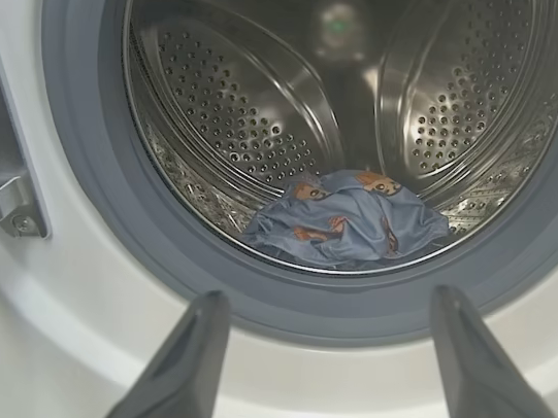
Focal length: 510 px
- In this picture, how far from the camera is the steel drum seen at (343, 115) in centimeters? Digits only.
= 65.8
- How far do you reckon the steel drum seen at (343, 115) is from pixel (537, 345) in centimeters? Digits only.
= 39.2
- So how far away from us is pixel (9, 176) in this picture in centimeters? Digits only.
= 30.8
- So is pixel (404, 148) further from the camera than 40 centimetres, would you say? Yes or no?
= yes
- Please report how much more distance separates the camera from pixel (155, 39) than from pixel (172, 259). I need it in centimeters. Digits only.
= 29.9
